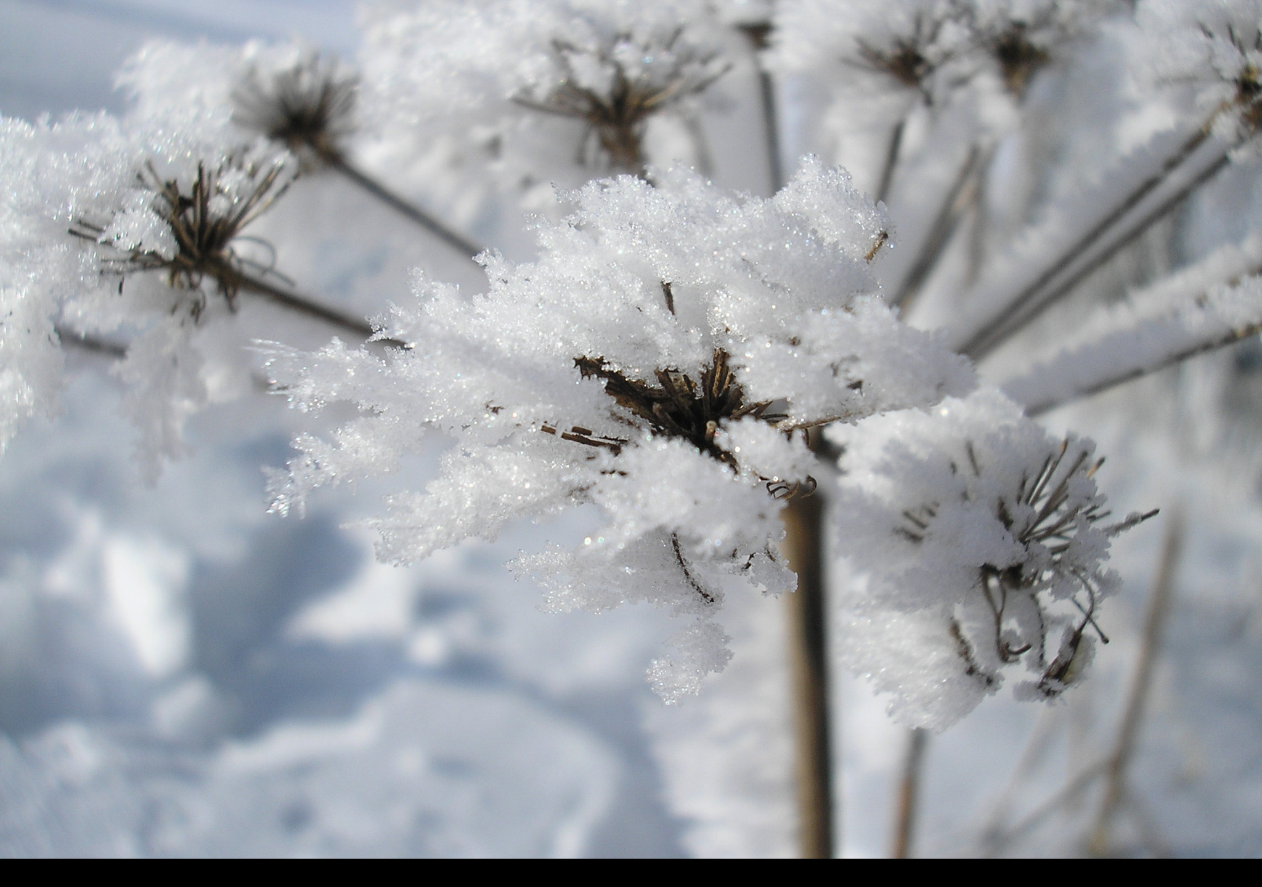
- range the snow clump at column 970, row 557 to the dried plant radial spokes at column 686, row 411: 2.7 cm
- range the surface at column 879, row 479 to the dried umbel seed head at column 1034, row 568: 1.4 cm
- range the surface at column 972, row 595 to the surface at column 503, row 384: 4.3 cm
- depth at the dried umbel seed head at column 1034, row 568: 6.6 cm
